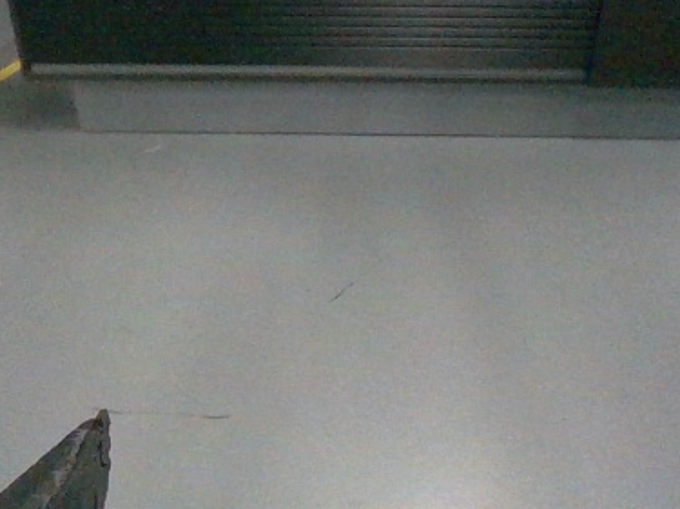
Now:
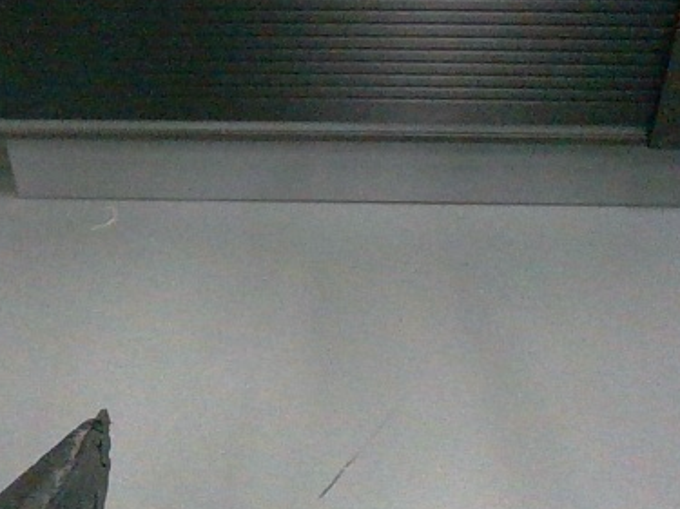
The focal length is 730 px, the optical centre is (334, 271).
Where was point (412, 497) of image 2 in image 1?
[406, 356]
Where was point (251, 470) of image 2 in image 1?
[276, 339]
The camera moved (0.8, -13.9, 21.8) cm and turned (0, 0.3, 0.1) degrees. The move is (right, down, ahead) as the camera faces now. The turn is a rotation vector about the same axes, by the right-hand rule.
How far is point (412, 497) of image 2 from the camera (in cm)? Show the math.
Same point in image 1: (406, 356)
Lens distortion: small
Without the rotation = (406, 356) rotated by (0, -0.3, -0.1) degrees = (402, 356)
Parallax in y = 356 - 497 = -141 px
Pixels from centre = 356 - 271 = 85 px
Depth = (focal length · move down - pixels from centre · move ahead) / parallax = (730 · (-13.9) - 85 · 21.8) / (-141) = (-10147 - 1853) / (-141) = -12000 / (-141) = 85.1 cm
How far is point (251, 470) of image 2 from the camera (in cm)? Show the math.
Same point in image 1: (276, 339)
Lens distortion: small
Without the rotation = (276, 339) rotated by (0, -0.3, -0.1) degrees = (272, 339)
Parallax in y = 339 - 470 = -131 px
Pixels from centre = 339 - 271 = 68 px
Depth = (focal length · move down - pixels from centre · move ahead) / parallax = (730 · (-13.9) - 68 · 21.8) / (-131) = (-10147 - 1482.4) / (-131) = -11629.4 / (-131) = 88.8 cm
